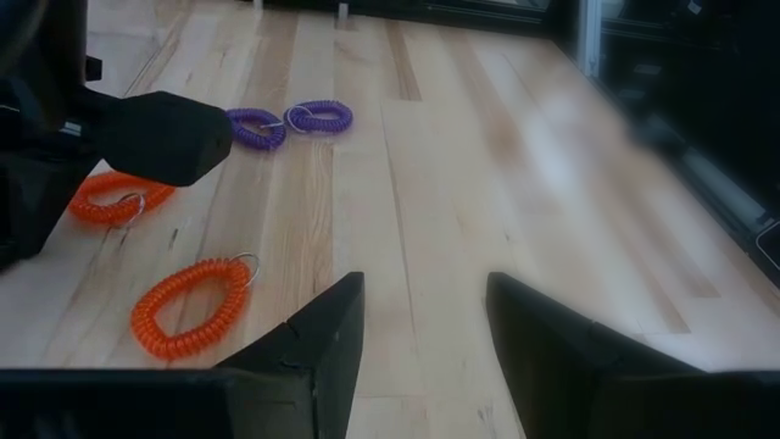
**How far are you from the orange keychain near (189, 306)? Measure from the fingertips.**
15.9 cm.

